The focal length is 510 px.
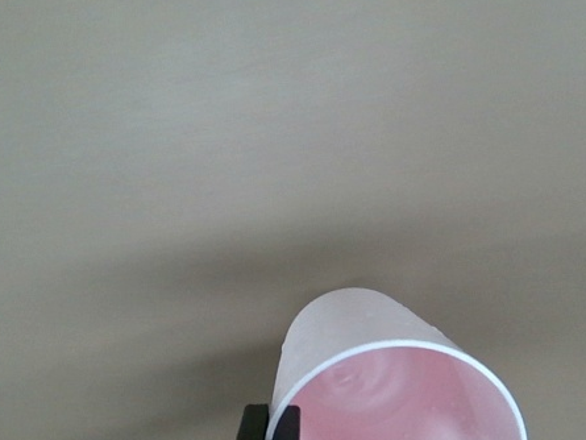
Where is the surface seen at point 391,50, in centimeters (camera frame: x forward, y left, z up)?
(26.8, -5.1, 8.8)

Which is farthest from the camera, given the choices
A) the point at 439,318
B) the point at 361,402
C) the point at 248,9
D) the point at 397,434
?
the point at 439,318

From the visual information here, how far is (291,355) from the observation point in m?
0.183

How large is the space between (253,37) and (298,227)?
0.326 feet

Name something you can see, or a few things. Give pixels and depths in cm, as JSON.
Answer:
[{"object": "cup", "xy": [404, 423], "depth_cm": 21.5}]

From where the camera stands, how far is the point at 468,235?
281 mm

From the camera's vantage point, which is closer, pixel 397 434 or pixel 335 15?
pixel 397 434

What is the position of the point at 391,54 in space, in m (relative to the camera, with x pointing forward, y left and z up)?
(0.268, -0.051, 0.086)

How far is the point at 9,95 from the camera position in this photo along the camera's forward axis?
0.846ft

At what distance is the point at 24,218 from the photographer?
264 mm

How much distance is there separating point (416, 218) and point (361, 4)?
0.114m

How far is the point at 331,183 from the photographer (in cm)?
27.3

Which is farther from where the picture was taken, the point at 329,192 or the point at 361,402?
the point at 329,192

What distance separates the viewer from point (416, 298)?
0.283 meters

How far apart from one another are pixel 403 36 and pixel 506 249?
5.07 inches

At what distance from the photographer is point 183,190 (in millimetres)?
268

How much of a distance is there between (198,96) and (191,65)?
0.016 m

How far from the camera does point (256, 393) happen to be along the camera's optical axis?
0.926 ft
